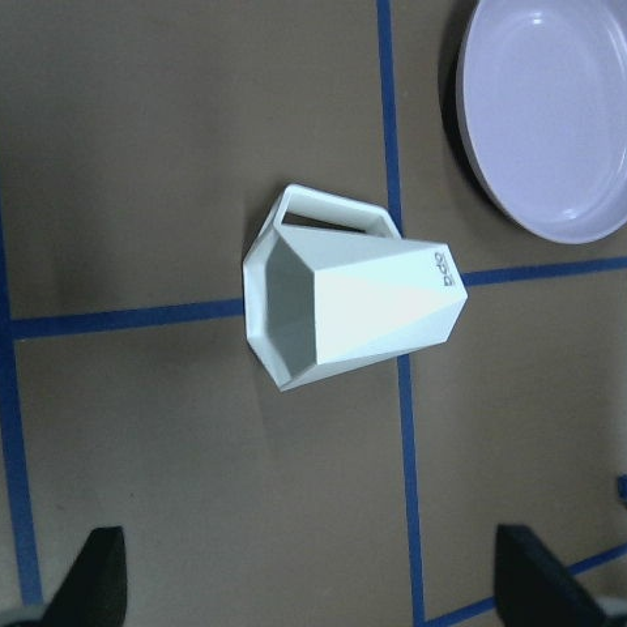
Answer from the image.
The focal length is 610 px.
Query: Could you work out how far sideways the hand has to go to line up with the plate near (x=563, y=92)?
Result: For the plate: 0.204 m to the right.
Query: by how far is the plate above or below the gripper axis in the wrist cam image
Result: Should be 0.189 m up.
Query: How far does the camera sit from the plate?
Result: 0.444 m from the camera.
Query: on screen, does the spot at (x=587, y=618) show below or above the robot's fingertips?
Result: In the image, the spot at (x=587, y=618) is below the robot's fingertips.
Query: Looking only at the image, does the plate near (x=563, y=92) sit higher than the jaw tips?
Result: Yes.
